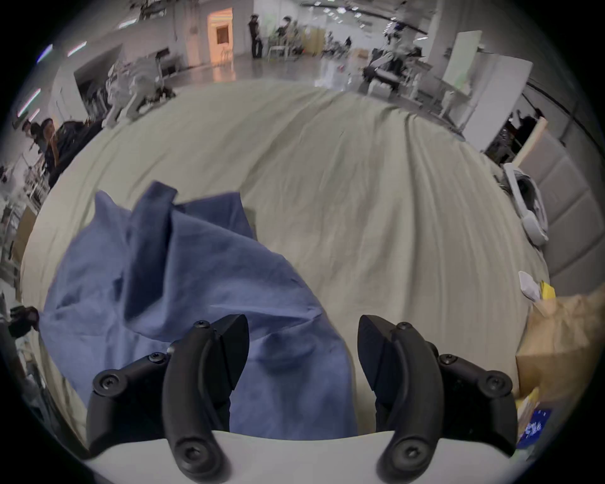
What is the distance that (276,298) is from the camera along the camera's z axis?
6.98 inches

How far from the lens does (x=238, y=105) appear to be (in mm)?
322

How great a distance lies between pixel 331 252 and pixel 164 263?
7.73 inches

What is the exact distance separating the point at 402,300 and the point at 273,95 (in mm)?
520

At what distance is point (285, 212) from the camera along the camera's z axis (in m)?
0.18

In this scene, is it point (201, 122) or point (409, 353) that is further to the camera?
point (201, 122)

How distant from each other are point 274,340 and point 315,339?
0.04 m

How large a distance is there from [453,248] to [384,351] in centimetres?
18.9

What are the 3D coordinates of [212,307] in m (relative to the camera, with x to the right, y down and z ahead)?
(-0.096, 0.069, 0.168)

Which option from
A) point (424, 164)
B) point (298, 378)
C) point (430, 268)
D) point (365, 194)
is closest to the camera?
point (298, 378)

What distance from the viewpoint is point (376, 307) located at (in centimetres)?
14.6

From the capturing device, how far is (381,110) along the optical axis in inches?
14.74

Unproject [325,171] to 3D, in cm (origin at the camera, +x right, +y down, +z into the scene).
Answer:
(3.0, -9.2, 22.0)

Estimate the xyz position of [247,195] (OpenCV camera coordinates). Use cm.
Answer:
(-6.2, -5.3, 19.1)

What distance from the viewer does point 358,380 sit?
0.12 meters

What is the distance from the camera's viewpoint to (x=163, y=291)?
16.9 centimetres

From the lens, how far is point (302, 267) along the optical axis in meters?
0.16

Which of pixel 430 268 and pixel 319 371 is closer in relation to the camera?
pixel 319 371

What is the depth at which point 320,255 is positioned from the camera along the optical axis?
0.541 feet

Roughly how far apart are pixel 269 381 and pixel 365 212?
0.666ft

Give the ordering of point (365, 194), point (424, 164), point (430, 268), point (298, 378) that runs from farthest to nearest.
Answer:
point (424, 164)
point (365, 194)
point (430, 268)
point (298, 378)

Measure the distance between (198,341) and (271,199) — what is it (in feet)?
0.51

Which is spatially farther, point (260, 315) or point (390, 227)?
point (390, 227)
